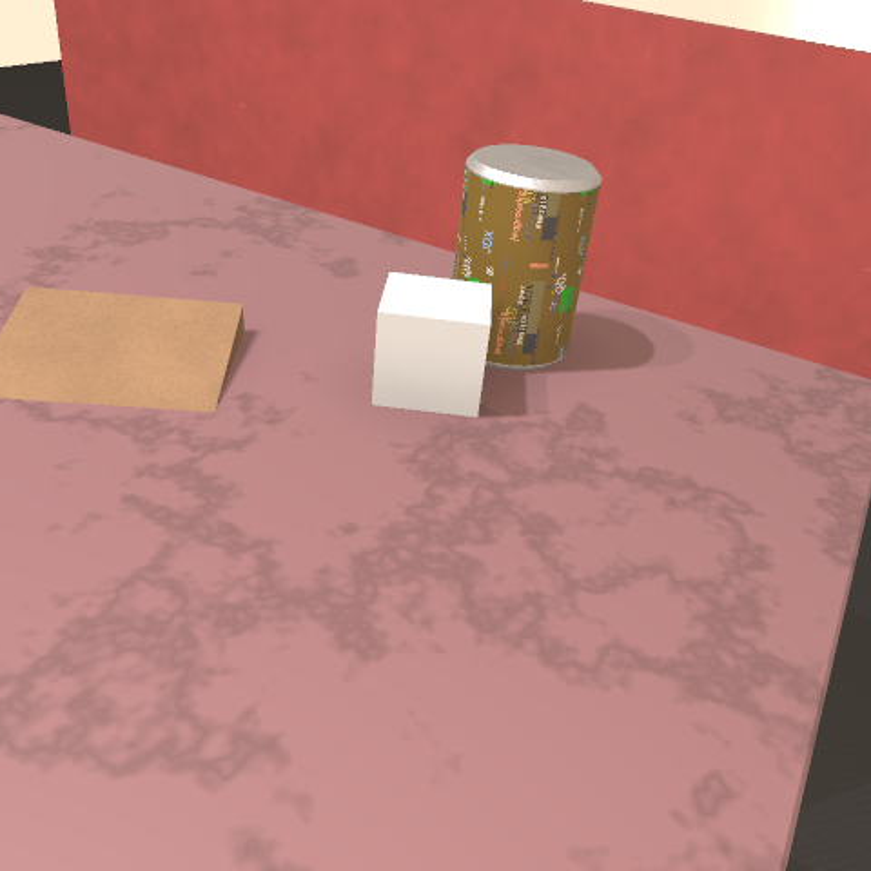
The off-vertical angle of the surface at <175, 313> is 79 deg.
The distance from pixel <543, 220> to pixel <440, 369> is 0.095 m.
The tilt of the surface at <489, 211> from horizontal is 90 deg.
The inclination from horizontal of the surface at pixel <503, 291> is 90 deg.
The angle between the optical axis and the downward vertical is 57 deg.
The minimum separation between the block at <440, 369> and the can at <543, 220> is 0.004 m.
